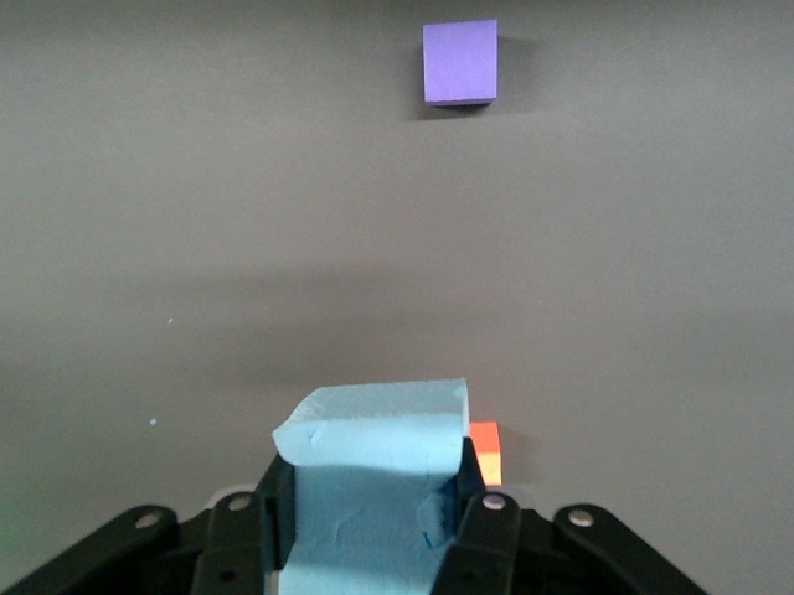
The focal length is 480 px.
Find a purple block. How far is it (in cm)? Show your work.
Pixel: (459, 48)
Edge pixels: (424, 62), (496, 62)
Apparent size = 496 - 424 = 72 px
Real size ~ 5.9 cm
Depth = focal length * real size / apparent size = 480 * 5.9 / 72 = 39.3 cm
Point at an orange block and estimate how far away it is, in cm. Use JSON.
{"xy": [484, 433], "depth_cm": 54.6}
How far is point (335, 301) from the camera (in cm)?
53.8
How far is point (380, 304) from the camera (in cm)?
53.3
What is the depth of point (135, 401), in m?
0.612
